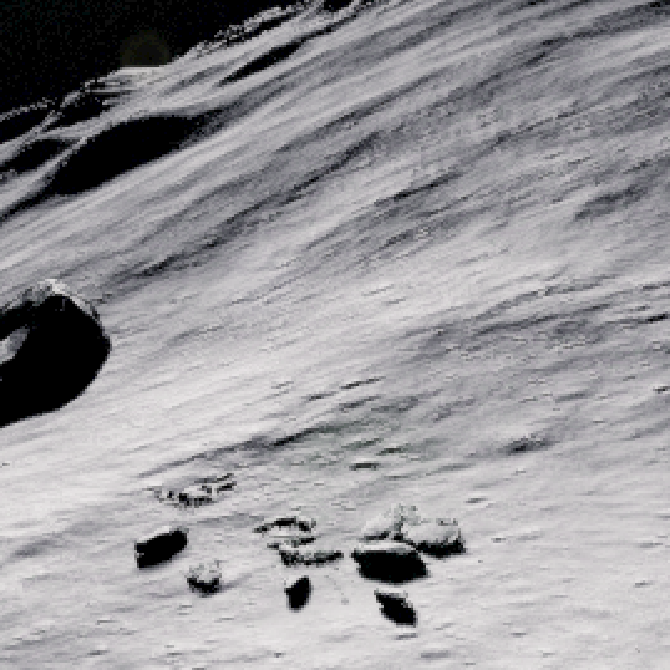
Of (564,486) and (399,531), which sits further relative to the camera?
(564,486)

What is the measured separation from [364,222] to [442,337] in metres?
26.1

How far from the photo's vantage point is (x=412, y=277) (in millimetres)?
40709

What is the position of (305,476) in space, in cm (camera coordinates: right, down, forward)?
(-100, 360, 2302)

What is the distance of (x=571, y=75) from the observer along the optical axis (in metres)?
68.5

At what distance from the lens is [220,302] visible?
53073mm

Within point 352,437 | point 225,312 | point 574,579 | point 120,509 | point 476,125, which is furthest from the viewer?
point 476,125

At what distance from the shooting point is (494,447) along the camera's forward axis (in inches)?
883

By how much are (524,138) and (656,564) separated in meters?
45.9

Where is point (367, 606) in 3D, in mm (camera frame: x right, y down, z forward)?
(393, 4693, 16232)

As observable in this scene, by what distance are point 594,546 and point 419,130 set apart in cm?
5993

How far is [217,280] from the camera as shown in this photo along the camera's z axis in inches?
2304

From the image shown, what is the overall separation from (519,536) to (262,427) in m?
11.3

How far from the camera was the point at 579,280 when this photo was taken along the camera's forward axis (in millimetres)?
32715

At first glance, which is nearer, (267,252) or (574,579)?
(574,579)

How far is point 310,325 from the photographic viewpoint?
39.0 metres

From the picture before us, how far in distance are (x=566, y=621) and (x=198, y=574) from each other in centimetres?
730

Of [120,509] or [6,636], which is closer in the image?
[6,636]

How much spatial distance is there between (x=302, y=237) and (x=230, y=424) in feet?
105

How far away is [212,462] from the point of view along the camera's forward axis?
1006 inches

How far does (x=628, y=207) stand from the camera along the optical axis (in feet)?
130

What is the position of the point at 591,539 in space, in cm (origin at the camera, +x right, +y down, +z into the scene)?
(462, 358, 1744)

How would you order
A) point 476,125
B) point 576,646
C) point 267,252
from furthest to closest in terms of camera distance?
1. point 476,125
2. point 267,252
3. point 576,646
